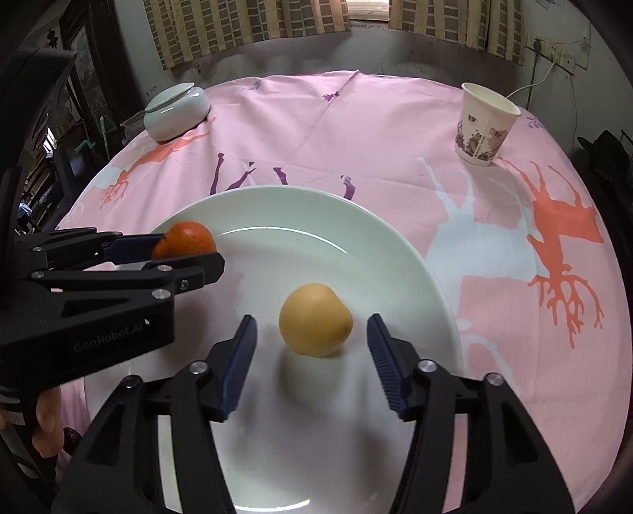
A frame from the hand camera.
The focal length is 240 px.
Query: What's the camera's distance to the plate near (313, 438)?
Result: 0.109 meters.
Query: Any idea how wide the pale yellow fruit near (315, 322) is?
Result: 0.037 meters.
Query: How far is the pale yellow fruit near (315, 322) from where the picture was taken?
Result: 0.115 meters.
